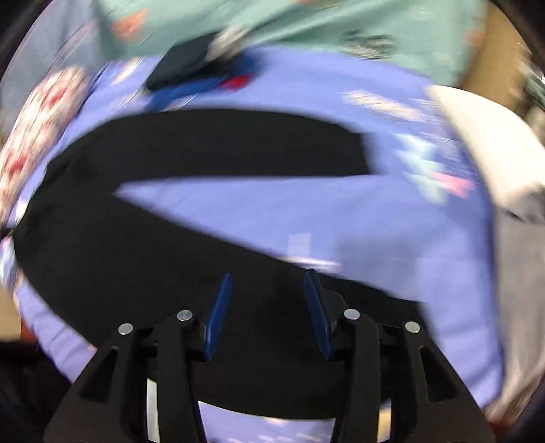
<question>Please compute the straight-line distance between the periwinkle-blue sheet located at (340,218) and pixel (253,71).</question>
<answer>around 36.6 cm</answer>
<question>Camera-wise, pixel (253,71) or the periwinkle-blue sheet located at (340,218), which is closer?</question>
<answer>the periwinkle-blue sheet located at (340,218)</answer>
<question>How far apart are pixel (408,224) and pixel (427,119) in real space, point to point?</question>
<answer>around 31.1 cm</answer>
